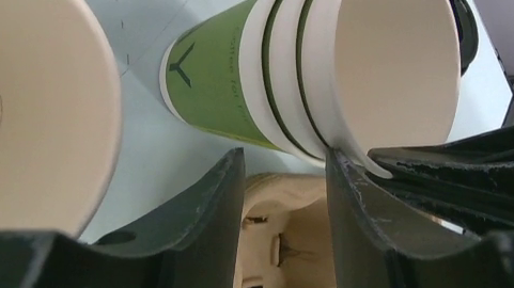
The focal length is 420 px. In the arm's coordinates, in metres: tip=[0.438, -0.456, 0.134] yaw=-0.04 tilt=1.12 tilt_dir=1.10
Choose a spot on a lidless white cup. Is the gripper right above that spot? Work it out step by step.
Lidless white cup: at (377, 50)
Spot straight below the gripper: (152, 144)
Gap right in the image ≈ 0.069 m
Gap up in the image ≈ 0.046 m
Image right, in the arm's axes = (cos(yaw), sin(yaw)) = (cos(-0.04), sin(-0.04)) = (0.999, -0.040)
Image up, in the arm's axes = (-sin(yaw), cos(yaw)) = (0.040, 0.999)
Move = gap right × image right + gap up × image up = 0.069 × (0.999, -0.040) + 0.046 × (0.040, 0.999) = (0.071, 0.043) m
New position = tip + move = (0.438, -0.456) + (0.071, 0.043) = (0.509, -0.413) m
Length of the move = √(0.071² + 0.043²) = 0.083 m
Lined up (within 0.02 m)? 0.083 ≥ 0.02, so no
